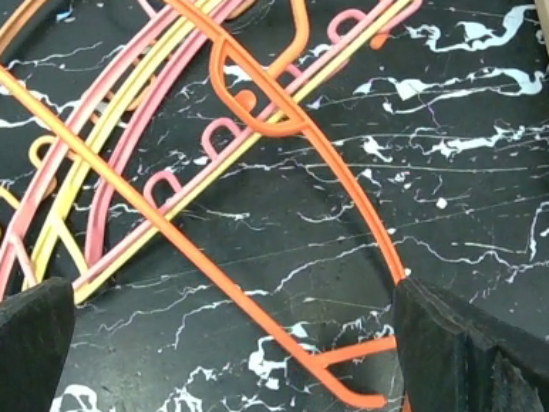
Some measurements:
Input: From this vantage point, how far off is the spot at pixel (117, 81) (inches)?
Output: 14.9
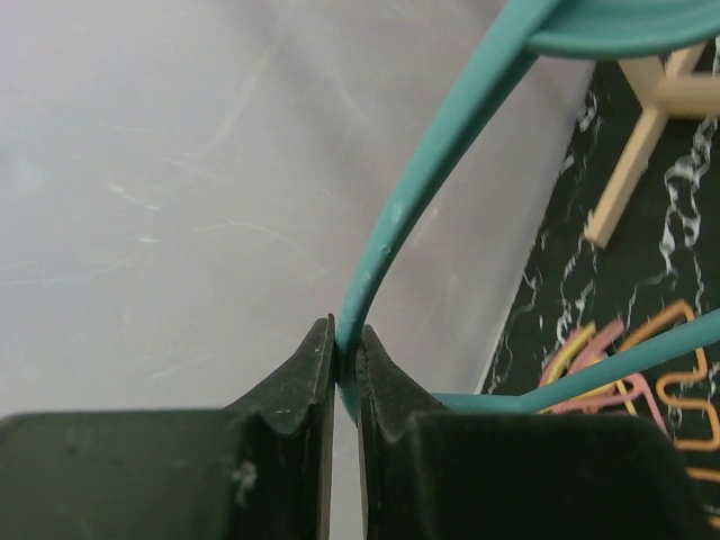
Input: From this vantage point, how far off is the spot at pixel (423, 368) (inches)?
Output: 17.2
